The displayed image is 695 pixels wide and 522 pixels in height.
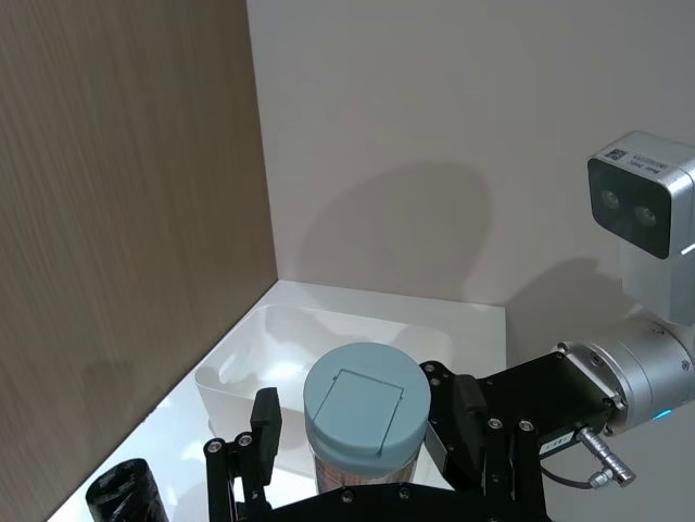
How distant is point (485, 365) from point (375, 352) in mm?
593

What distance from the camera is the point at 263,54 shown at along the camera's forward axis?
2.587ft

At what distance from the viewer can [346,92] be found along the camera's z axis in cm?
77.6

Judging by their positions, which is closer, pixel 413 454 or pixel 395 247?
pixel 413 454

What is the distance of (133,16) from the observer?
20.73 inches

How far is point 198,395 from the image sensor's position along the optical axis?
0.66 m

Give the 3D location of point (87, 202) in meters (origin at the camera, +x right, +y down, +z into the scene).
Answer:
(-0.305, -0.060, 0.493)

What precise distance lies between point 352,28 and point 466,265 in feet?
1.58

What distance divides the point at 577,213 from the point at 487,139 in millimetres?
206

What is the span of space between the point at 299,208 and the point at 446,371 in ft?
2.30

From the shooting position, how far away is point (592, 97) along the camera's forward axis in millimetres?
668

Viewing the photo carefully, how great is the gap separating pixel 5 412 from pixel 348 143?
63.8 cm

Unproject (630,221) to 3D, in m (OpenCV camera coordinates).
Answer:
(0.119, -0.014, 0.180)

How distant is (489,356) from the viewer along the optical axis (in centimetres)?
73.7

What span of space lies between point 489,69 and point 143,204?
570 millimetres

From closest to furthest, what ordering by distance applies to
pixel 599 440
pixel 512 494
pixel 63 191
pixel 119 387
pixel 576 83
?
pixel 512 494
pixel 599 440
pixel 63 191
pixel 119 387
pixel 576 83

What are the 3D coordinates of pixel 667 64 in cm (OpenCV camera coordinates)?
(46.9, -28.0, 62.5)

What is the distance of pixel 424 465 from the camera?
1.587ft

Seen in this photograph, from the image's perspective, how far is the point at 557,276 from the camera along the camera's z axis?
0.81 meters

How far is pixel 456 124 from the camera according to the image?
0.74m

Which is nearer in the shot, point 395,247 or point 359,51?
point 359,51

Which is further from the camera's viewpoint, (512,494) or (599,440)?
(599,440)

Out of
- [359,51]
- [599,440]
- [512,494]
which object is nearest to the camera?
[512,494]
